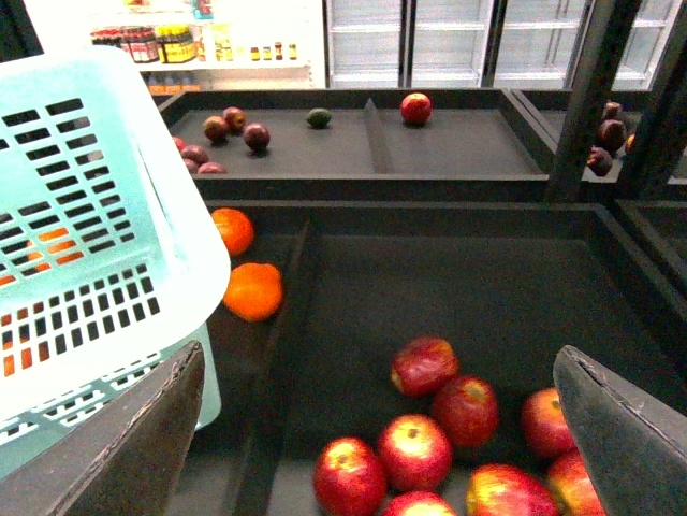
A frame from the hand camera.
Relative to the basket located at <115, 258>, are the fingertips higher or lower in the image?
lower

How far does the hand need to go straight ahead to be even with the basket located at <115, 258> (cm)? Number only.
30.3

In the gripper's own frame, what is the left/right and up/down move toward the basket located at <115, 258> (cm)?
left: 24.3, down: 14.4

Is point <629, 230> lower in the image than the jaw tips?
no

